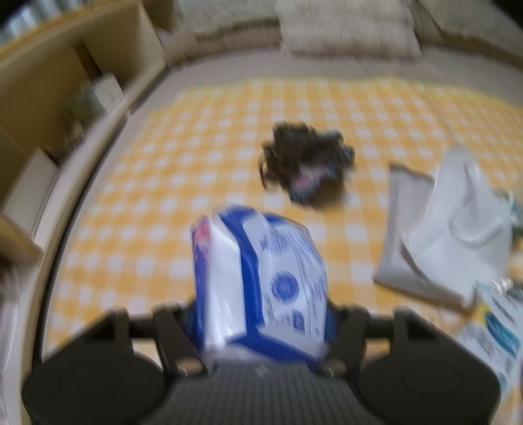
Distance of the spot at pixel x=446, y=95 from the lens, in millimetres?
roughly 289 mm
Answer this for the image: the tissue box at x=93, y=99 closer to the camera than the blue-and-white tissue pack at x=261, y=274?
nope
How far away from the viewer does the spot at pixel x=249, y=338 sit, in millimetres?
roughly 103 mm
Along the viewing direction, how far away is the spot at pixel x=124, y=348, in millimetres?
roughly 64 mm
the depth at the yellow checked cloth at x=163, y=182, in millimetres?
roughly 279 mm
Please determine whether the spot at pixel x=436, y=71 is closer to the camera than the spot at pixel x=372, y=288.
nope
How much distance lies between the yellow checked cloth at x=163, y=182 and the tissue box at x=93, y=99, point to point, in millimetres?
roughly 404 mm
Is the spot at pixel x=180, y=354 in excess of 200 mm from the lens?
nope
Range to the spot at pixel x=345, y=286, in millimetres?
roughly 181 mm
